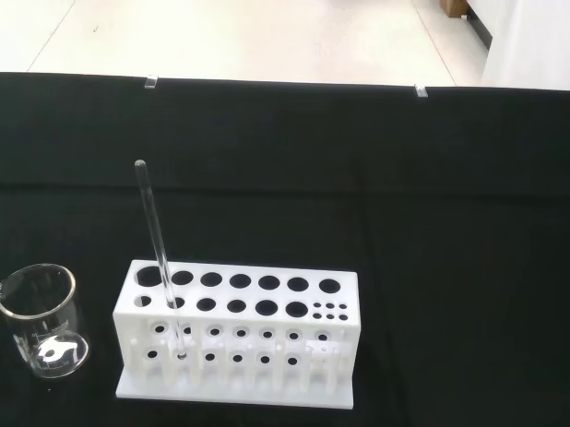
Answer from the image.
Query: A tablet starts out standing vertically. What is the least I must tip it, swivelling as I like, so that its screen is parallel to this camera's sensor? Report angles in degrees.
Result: 40
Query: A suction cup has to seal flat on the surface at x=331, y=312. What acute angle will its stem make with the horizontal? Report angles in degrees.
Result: 85
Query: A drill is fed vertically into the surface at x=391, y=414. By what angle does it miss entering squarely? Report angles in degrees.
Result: 0
